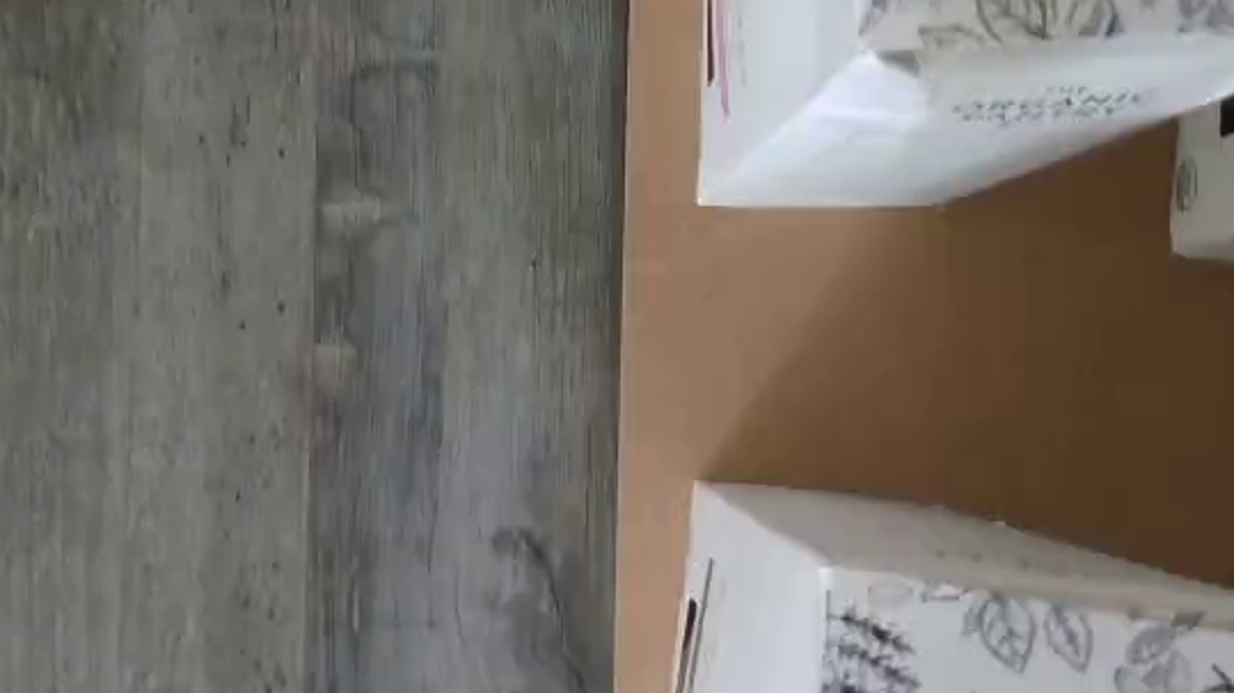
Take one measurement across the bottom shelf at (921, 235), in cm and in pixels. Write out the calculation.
Physical span ≈ 14.2 cm
Opposite edges: (625, 232), (1166, 239)
Span in the image = √((1166 - 625)² + (239 - 232)²) = 541 px
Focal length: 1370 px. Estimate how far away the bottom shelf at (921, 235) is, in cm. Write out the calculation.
Depth = focal length × physical span / span in the image = 1370 × 14.2 / 541 = 36.0 cm
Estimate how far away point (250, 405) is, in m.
0.427
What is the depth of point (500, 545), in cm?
42.8
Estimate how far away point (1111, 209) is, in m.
0.365
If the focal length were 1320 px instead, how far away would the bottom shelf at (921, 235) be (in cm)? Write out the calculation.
Depth = focal length × physical span / span in the image = 1320 × 14.2 / 541 = 34.6 cm
